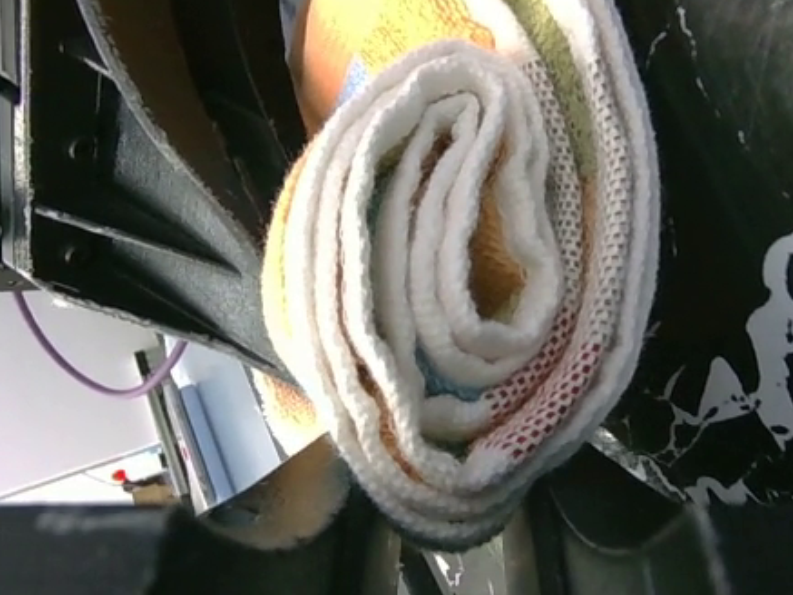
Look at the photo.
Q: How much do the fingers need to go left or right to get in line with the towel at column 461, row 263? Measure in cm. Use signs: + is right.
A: 0.2
